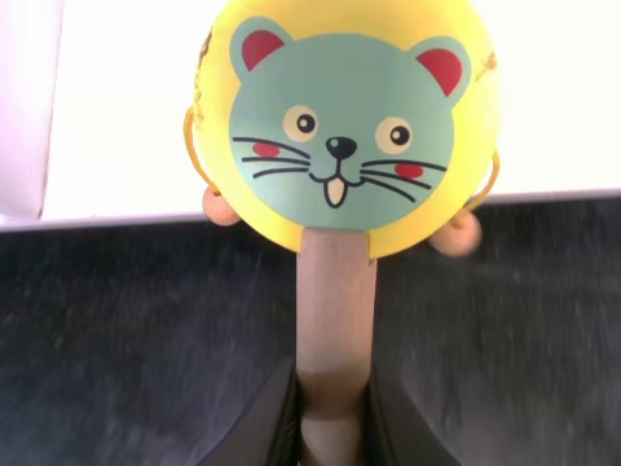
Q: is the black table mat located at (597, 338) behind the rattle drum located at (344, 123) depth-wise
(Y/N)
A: Y
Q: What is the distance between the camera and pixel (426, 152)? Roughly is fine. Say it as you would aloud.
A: seven centimetres
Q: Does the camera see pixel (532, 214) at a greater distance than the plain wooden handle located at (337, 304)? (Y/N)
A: Y
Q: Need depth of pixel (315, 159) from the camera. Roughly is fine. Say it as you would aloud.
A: seven centimetres
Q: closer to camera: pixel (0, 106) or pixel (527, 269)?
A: pixel (0, 106)
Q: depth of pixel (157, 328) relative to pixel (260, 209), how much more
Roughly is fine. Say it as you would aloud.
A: seventeen centimetres
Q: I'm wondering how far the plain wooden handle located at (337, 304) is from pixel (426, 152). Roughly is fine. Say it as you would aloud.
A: three centimetres
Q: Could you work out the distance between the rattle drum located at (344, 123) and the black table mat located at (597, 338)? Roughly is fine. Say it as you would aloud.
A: twenty-six centimetres
